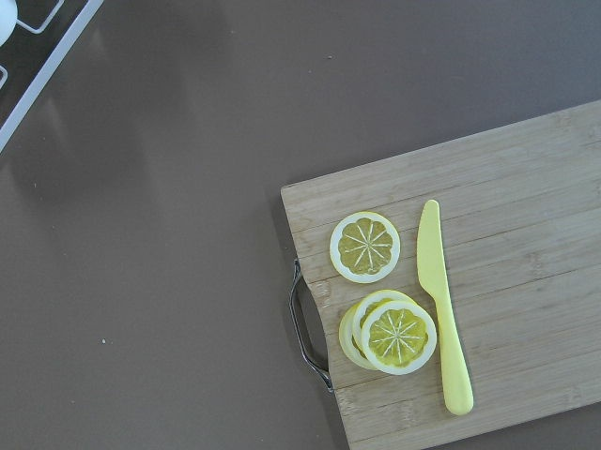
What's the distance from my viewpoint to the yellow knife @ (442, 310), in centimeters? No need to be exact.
Approximately 35 centimeters
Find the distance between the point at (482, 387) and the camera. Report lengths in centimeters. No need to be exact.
Approximately 35 centimeters
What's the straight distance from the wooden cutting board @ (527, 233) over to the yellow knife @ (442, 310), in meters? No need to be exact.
Approximately 0.10 meters
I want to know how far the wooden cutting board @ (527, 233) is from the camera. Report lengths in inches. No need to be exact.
Approximately 14 inches
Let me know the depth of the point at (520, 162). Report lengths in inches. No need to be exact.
Approximately 14 inches
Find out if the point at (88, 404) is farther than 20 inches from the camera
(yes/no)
No
